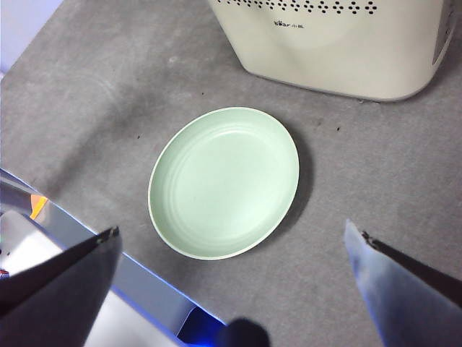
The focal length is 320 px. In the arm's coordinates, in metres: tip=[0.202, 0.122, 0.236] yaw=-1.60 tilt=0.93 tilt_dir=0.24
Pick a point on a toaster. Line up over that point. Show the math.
Toaster: pixel (374, 50)
Going straight down, the gripper lands at: (311, 307)
Error right in the image ≈ 0.095 m
Error up in the image ≈ 0.206 m
Image right, in the arm's axes = (cos(yaw), sin(yaw)) = (cos(-1.60), sin(-1.60)) = (-0.029, -1.000)
Image up, in the arm's axes = (-sin(yaw), cos(yaw)) = (1.000, -0.029)
Move = error right × image right + error up × image up = 0.095 × (-0.029, -1.000) + 0.206 × (1.000, -0.029) = (0.203, -0.101) m
New position = tip + move = (0.202, 0.122) + (0.203, -0.101) = (0.405, 0.021) m
Length of the move = √(0.203² + (-0.101)²) = 0.227 m
Lined up before the move (within 0.02 m)? 0.227 ≥ 0.02, so no
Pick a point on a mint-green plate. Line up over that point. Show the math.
Mint-green plate: pixel (224, 182)
Going straight down, the gripper lands at: (311, 307)
Error right in the image ≈ -0.090 m
Error up in the image ≈ 0.146 m
Image right, in the arm's axes = (cos(yaw), sin(yaw)) = (cos(-1.60), sin(-1.60)) = (-0.029, -1.000)
Image up, in the arm's axes = (-sin(yaw), cos(yaw)) = (1.000, -0.029)
Move = error right × image right + error up × image up = -0.090 × (-0.029, -1.000) + 0.146 × (1.000, -0.029) = (0.149, 0.086) m
New position = tip + move = (0.202, 0.122) + (0.149, 0.086) = (0.351, 0.208) m
Length of the move = √(0.149² + 0.086²) = 0.172 m
Lined up before the move (within 0.02 m)? 0.172 ≥ 0.02, so no
